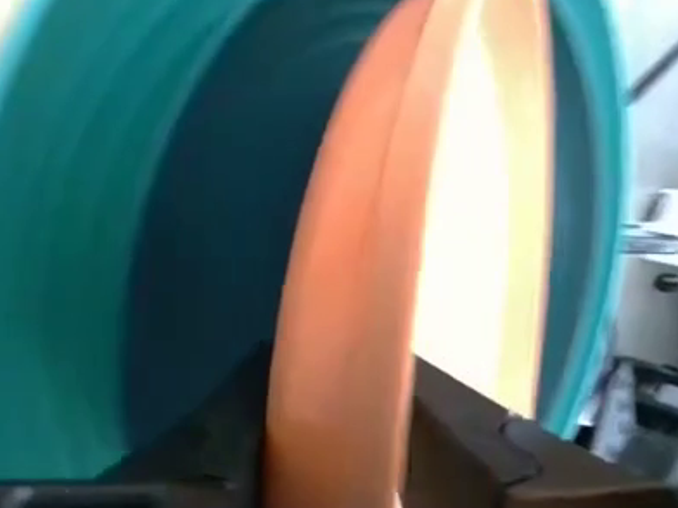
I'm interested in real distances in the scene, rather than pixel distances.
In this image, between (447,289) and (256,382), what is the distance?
9.5 cm

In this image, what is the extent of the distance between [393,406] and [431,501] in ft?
0.07

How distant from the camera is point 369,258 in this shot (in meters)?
0.07

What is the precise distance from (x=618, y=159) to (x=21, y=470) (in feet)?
0.70

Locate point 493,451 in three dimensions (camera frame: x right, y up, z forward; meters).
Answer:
(0.018, -0.023, 0.068)

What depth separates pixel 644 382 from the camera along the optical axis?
2.60m

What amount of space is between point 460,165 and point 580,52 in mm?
63

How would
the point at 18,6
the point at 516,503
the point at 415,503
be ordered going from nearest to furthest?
the point at 516,503 → the point at 415,503 → the point at 18,6

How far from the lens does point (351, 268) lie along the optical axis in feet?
0.25

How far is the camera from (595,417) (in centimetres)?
33.4

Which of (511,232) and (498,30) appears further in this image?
(511,232)

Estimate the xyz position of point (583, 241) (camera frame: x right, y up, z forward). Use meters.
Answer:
(0.090, 0.005, 0.218)

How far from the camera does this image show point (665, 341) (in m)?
3.23

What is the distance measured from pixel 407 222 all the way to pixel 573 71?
0.14 m

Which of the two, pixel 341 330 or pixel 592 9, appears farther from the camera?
pixel 592 9

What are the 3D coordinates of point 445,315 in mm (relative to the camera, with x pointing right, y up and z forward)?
(31, -18, 168)

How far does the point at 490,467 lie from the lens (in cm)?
6.6

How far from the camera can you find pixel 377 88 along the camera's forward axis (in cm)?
8.7

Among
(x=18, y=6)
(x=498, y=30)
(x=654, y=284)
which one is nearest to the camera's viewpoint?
(x=18, y=6)

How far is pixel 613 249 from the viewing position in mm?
225

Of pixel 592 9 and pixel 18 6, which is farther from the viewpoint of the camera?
pixel 592 9

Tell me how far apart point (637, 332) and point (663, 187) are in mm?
725

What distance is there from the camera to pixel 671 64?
8.655 ft
